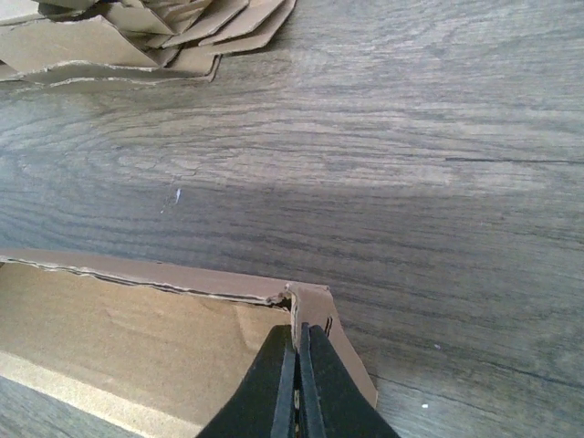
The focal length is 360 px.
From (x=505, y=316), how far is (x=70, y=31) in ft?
1.160

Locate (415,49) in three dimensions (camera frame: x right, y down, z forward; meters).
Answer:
(0.082, -0.111, 0.232)

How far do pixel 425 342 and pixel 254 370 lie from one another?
0.440ft

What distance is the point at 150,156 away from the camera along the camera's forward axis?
30.0 centimetres

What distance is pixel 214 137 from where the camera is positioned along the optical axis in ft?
0.911

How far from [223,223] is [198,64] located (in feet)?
0.489

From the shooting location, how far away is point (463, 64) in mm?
216

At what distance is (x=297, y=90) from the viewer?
260mm

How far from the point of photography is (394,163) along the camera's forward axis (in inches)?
8.36

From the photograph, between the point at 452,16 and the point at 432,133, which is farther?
the point at 452,16

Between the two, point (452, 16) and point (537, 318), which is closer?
point (537, 318)

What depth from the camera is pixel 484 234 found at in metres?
0.181

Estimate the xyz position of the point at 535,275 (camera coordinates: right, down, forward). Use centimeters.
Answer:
(11.6, 2.7, 16.7)

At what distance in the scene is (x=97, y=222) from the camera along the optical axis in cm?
29.9

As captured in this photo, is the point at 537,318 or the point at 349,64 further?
the point at 349,64

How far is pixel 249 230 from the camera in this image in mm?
237

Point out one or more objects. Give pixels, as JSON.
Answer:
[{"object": "paper box", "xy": [119, 328]}]

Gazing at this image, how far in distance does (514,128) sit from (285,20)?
0.195 m
